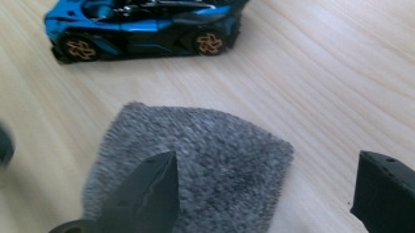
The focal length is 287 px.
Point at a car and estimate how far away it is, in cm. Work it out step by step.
Location: (144, 20)
Edge pixels: (45, 29), (239, 29)
Apparent span = 239 − 45 = 194 px
True span ≈ 12.9 cm
Depth = focal length × true span / apparent span = 287 × 12.9 / 194 = 19.1 cm
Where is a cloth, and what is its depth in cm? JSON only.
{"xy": [194, 205], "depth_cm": 13.1}
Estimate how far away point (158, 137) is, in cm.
14.1
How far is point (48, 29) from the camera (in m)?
0.188
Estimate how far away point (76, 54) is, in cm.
19.5
